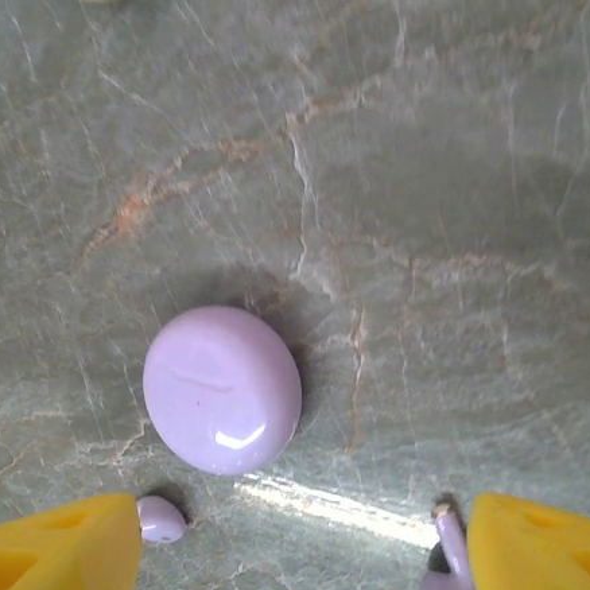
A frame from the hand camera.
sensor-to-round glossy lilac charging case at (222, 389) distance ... 141 millimeters.
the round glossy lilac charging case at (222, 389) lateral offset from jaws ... Left 21 millimeters.
